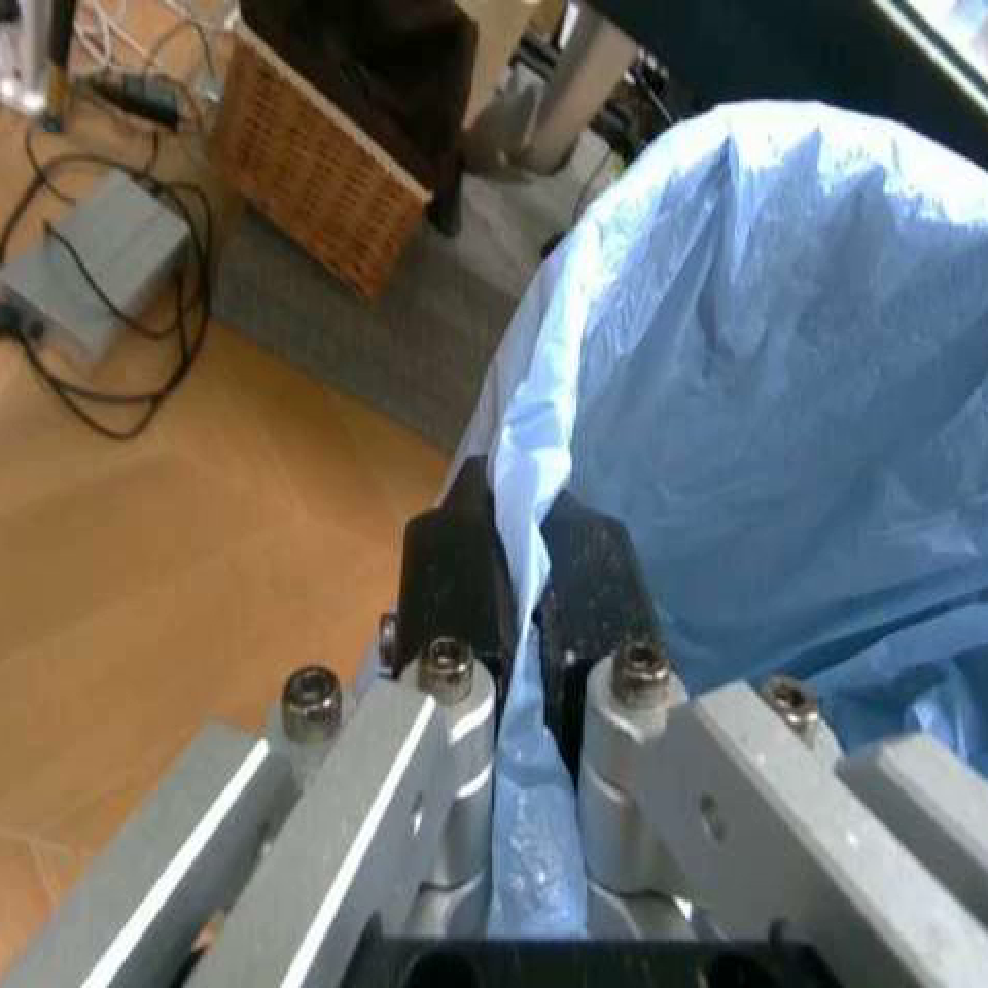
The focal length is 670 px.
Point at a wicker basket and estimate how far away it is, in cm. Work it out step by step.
Position in the image: (293, 153)
Opposite edges: (260, 211), (345, 116)
Size in the image = sqrt((345 - 260)^2 + (211 - 116)^2) = 127 px
Actual size ≈ 18.8 cm
Distance from the camera = focal length * actual size / size in the image = 670 * 18.8 / 127 = 99.2 cm
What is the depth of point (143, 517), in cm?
86.6
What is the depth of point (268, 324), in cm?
107.4
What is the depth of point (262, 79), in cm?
90.3
